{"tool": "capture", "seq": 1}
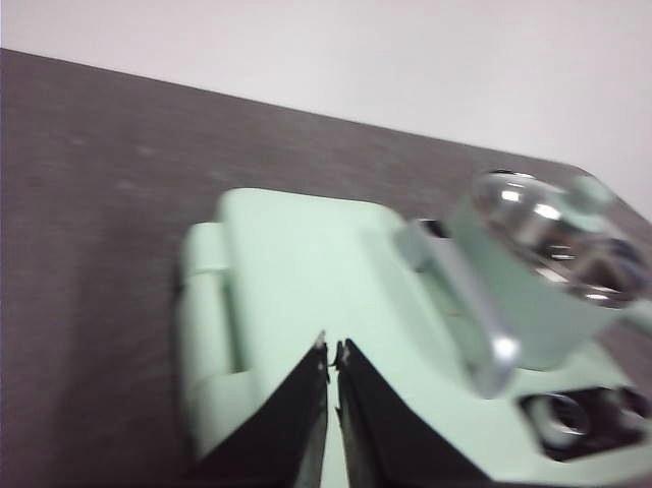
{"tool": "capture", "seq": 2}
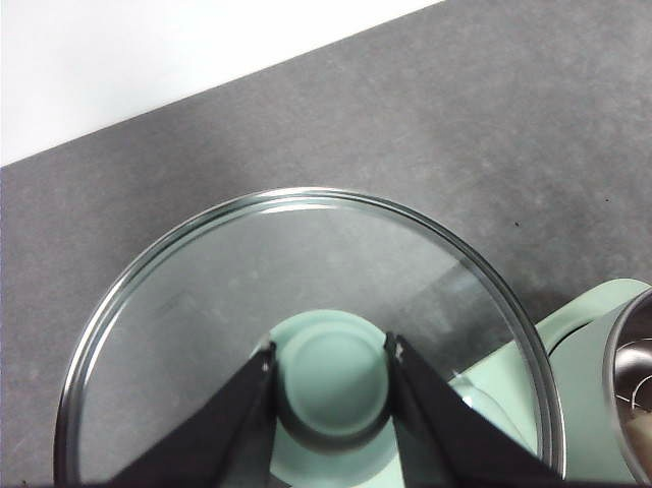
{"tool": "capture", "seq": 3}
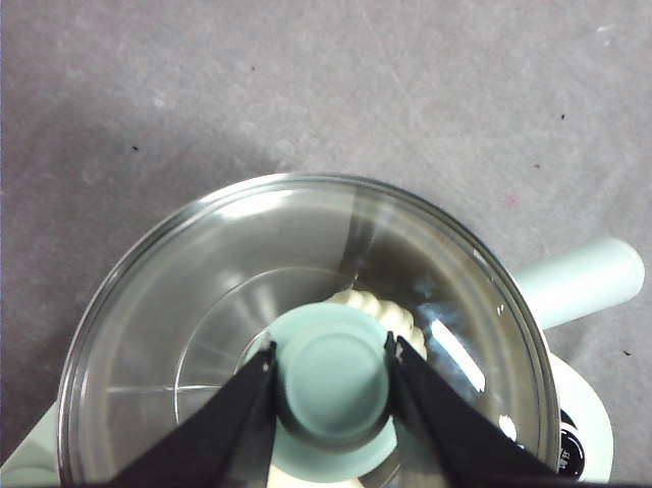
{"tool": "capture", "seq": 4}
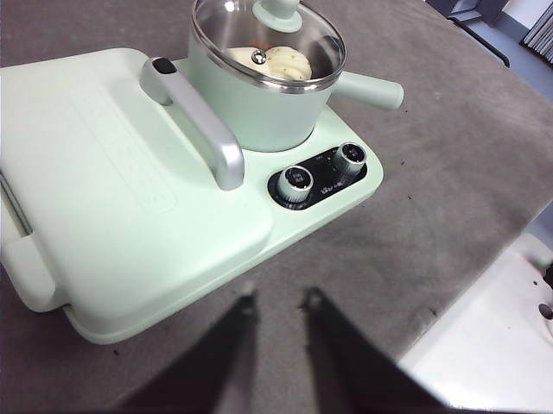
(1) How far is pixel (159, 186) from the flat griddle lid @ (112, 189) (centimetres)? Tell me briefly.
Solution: Close to 3.4 cm.
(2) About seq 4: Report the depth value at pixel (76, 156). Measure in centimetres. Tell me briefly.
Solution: 30.9 cm, roughly.
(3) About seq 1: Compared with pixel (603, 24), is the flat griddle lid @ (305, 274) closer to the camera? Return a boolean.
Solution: True
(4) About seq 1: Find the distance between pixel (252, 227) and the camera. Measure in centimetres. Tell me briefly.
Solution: 33.2 cm.
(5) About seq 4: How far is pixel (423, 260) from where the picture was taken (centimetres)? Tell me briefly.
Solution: About 46.8 cm from the camera.
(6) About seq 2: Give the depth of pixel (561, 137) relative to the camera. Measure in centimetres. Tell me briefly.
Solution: Estimated at 50.1 cm.
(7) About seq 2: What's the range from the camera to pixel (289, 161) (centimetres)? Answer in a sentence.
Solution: Pixel (289, 161) sits about 46.2 cm away.
